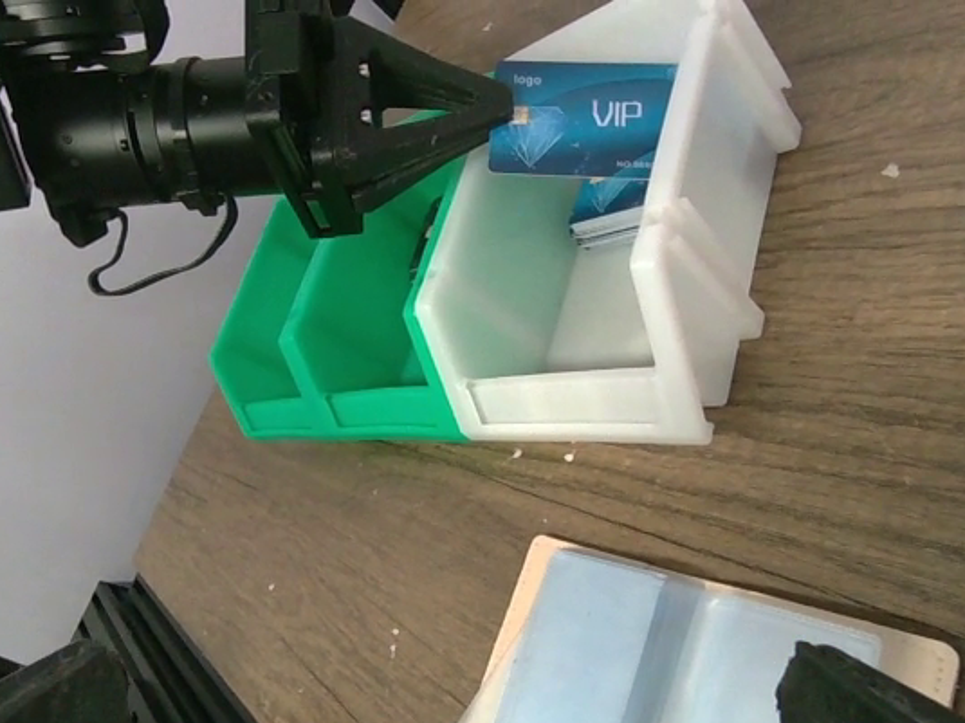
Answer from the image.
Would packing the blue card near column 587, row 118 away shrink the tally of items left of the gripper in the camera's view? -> No
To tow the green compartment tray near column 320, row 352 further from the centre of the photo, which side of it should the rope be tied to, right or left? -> Left
